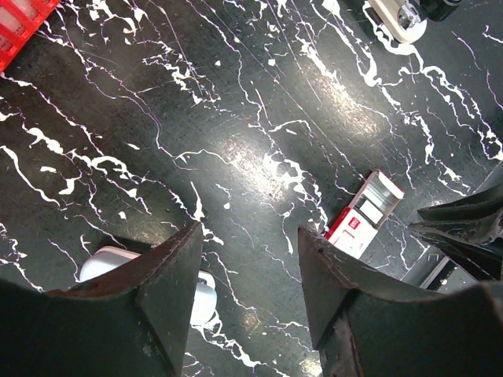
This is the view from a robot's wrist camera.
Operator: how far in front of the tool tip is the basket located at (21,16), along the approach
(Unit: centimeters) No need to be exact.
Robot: 14 centimeters
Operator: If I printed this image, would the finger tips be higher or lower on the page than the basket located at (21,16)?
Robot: lower
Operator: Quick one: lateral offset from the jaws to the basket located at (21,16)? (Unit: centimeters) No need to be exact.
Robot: left by 15 centimeters
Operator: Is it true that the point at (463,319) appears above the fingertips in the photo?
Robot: no
